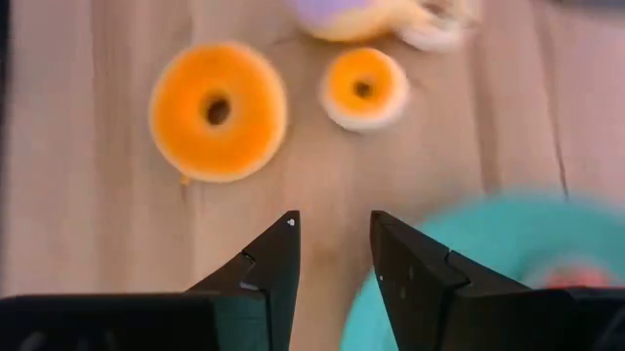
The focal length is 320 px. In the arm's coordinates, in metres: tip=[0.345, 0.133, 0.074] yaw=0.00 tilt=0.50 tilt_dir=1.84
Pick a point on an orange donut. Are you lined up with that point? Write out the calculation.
Orange donut: pixel (218, 105)
Spot straight below the gripper: (348, 222)
Offset right in the picture ≈ -0.072 m
Offset up in the picture ≈ 0.067 m
Picture right, in the arm's axes = (cos(yaw), sin(yaw)) = (cos(0.00), sin(0.00)) = (1.000, 0.000)
Picture up, in the arm's axes = (-sin(yaw), cos(yaw)) = (0.000, 1.000)
Move = offset right × picture right + offset up × picture up = -0.072 × (1.000, 0.000) + 0.067 × (0.000, 1.000) = (-0.072, 0.067) m
Goal = tip + move = (0.345, 0.133) + (-0.072, 0.067) = (0.273, 0.200) m
Distance to move = √((-0.072)² + 0.067²) = 0.098 m
Lined up (within 0.02 m)? 0.098 ≥ 0.02, so no
